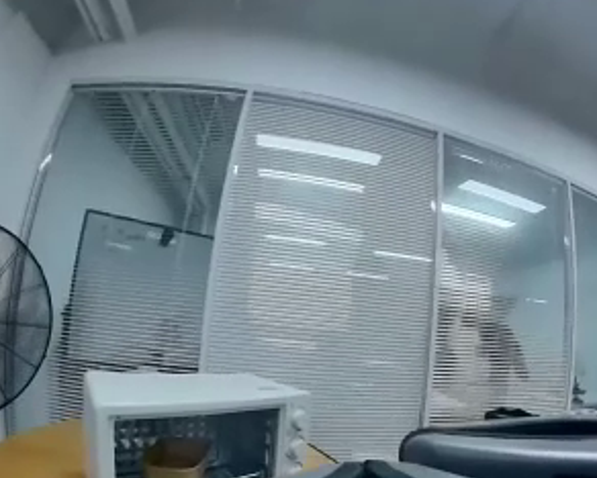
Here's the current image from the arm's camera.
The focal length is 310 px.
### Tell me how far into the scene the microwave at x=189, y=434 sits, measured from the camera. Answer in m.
0.655m

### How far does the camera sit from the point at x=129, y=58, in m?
1.686m

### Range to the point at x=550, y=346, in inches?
55.1in

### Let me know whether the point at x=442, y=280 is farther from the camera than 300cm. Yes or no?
no

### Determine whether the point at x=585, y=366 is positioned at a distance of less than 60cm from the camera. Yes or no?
no

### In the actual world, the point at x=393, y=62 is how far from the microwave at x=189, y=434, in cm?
215.0cm

